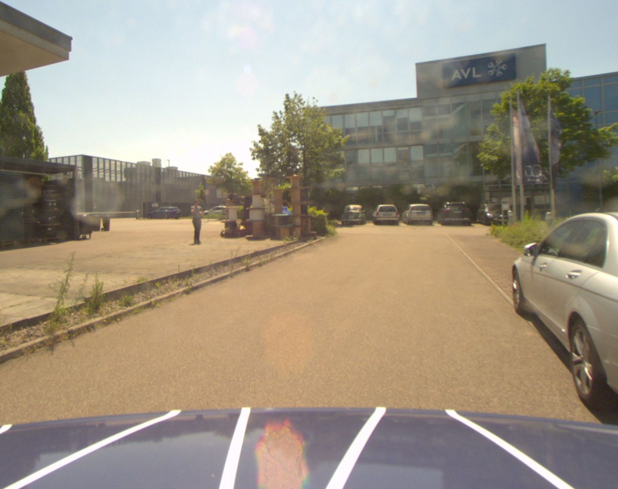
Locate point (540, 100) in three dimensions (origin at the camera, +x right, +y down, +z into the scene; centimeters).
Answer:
(1557, -993, 2945)

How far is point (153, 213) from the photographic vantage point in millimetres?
44754

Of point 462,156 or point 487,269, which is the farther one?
point 462,156

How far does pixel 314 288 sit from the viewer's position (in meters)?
8.52

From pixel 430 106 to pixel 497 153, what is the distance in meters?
10.2

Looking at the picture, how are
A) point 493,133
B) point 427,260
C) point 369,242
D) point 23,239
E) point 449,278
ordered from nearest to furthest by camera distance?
point 449,278 < point 427,260 < point 23,239 < point 369,242 < point 493,133

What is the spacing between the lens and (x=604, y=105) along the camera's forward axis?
116 feet

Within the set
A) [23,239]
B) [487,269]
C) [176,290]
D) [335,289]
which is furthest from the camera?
[23,239]

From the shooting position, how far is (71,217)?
17.3 metres

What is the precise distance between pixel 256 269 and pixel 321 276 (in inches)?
78.0

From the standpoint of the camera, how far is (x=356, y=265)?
11.7 m

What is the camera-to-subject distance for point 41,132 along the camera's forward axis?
782 inches

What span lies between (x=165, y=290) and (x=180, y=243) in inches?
371

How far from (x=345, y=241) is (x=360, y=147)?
22425 mm

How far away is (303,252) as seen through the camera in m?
15.2

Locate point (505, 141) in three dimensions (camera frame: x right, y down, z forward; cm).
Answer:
(1304, -712, 2909)

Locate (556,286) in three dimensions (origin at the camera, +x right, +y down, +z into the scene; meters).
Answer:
(2.27, 0.37, 4.21)

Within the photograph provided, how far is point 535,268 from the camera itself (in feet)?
16.6

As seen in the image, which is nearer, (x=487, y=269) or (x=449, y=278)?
(x=449, y=278)

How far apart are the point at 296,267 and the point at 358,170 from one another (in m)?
29.6

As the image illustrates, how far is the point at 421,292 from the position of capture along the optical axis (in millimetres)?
8288

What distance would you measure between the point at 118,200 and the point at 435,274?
57.6 m
